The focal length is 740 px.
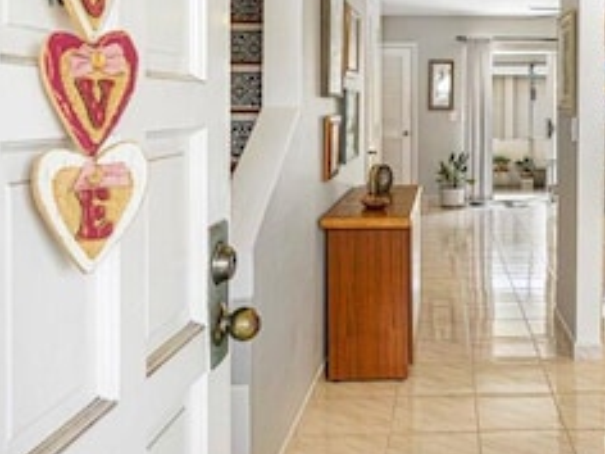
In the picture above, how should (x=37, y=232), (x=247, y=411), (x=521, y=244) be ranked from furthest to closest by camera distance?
1. (x=521, y=244)
2. (x=247, y=411)
3. (x=37, y=232)

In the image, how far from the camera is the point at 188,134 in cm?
103

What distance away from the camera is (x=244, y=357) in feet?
8.09

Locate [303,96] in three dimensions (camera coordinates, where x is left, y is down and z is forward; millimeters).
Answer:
(-18, -524, 2976)

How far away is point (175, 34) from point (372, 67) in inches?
182

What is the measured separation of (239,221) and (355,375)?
1.46 metres

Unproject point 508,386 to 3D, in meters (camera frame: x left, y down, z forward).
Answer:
(-0.97, 0.73, 3.46)

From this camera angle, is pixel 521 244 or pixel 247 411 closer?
pixel 247 411

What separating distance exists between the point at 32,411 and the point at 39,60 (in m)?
0.30

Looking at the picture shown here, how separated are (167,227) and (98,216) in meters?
0.23

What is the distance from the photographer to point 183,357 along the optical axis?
3.43 feet

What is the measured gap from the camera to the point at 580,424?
299cm

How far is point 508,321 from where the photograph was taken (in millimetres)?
4446

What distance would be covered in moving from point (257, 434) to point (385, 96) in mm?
7108

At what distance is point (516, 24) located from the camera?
8.92 metres

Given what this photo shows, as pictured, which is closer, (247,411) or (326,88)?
(247,411)

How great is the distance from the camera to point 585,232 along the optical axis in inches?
142

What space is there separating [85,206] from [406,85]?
875cm

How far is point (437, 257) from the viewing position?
20.9ft

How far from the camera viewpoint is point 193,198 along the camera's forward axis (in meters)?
1.06

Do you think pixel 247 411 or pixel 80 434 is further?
pixel 247 411

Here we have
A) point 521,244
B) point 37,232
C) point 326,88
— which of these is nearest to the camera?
point 37,232

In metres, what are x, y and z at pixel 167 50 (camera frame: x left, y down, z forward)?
(0.16, -0.22, 0.95)
